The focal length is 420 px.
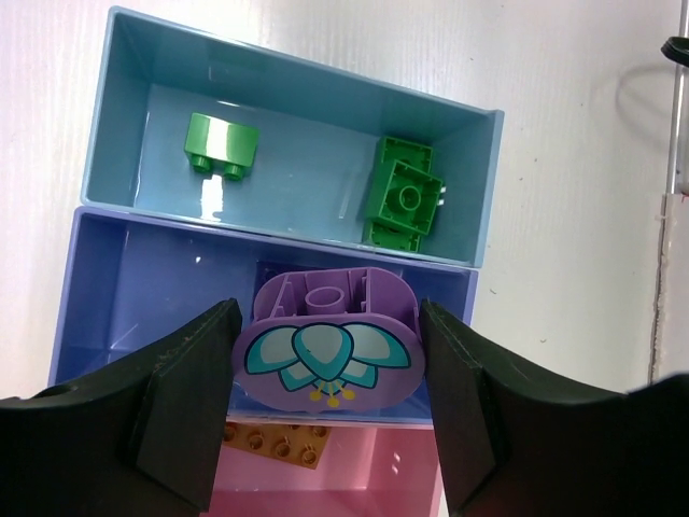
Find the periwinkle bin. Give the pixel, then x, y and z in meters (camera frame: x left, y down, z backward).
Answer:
(130, 292), at (0.113, 0.017, -0.218)

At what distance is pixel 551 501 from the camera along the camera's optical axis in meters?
0.06

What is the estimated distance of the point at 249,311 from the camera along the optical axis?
0.23 meters

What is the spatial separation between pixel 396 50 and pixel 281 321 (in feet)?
0.66

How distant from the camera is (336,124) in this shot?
0.781 ft

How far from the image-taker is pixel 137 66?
0.19m

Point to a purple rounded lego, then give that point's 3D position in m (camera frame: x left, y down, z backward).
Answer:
(328,361), at (0.006, 0.032, -0.132)

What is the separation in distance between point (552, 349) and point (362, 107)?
21.5cm

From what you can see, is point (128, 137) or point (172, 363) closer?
point (172, 363)

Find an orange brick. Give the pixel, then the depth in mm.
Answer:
(275,442), 235 mm

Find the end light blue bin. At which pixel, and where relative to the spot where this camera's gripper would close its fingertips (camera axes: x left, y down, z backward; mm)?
(303,108), offset (17, -98, -73)

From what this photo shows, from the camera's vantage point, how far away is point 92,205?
0.15 metres

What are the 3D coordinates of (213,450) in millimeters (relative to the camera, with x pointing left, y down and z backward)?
(38, 54, -118)

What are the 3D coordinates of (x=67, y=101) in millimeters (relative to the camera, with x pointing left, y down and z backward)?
(143, -80, -212)

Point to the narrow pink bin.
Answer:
(366, 486)

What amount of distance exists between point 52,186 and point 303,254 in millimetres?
134

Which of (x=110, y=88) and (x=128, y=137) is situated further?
(x=128, y=137)

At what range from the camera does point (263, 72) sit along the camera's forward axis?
0.19m

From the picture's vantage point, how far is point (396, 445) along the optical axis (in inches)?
9.20

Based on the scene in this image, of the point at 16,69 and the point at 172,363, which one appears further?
the point at 16,69

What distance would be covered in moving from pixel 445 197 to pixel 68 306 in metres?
0.18

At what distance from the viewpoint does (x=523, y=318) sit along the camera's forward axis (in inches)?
11.39
